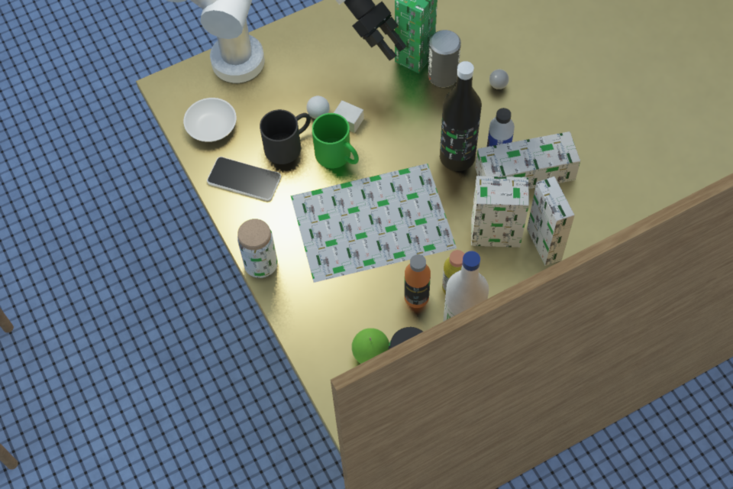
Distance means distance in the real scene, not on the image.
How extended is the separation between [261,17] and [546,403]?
1.695m

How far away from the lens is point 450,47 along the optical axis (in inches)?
91.23

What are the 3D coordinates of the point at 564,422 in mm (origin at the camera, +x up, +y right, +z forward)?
(-404, 451, 2516)

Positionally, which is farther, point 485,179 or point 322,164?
point 322,164

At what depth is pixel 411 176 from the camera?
2.311 m

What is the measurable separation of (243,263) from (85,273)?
989 millimetres

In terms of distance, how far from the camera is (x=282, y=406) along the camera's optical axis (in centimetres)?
283.1

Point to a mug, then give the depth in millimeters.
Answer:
[282, 135], 2363 millimeters

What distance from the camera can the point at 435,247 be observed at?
223.0 cm

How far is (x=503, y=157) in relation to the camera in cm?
224.2

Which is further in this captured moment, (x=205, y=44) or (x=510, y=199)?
(x=205, y=44)

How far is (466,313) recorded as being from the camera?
5.522 ft

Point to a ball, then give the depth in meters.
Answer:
(498, 79), 2.379 meters

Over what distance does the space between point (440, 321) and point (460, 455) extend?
32.5cm

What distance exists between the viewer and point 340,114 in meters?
2.279

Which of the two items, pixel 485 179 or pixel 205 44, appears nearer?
pixel 485 179

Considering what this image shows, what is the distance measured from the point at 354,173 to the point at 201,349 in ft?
2.747

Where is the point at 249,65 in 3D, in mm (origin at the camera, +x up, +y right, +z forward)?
(391, -256, 2416)

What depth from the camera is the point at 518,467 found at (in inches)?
104.58
